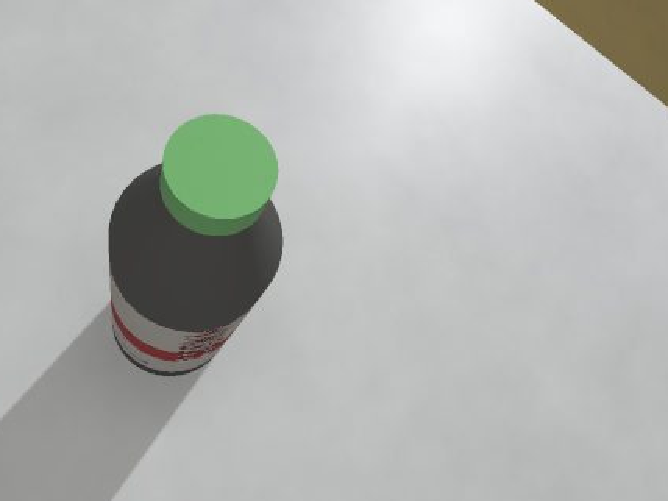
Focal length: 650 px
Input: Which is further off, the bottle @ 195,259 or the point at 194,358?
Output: point at 194,358
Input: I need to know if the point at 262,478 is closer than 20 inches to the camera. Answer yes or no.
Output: yes
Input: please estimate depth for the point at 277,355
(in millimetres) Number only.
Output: 343
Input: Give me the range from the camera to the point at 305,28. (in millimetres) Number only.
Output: 414
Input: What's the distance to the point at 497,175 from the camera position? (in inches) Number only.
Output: 16.6
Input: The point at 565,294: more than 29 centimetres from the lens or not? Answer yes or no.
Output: yes
